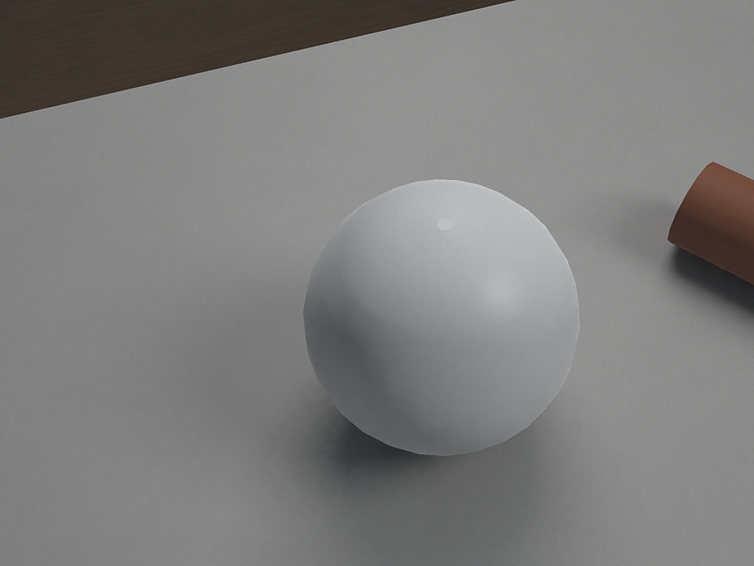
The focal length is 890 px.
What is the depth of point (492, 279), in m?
0.175
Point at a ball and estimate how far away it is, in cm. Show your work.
Pixel: (441, 317)
Opposite edges: (423, 180), (459, 454)
Apparent size = √((459 − 423)² + (454 − 180)²) = 276 px
Real size ≈ 5.9 cm
Distance from the camera = focal length × real size ÷ apparent size = 890 × 5.9 ÷ 276 = 19.0 cm
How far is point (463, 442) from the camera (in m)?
0.187
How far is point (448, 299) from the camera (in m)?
0.173
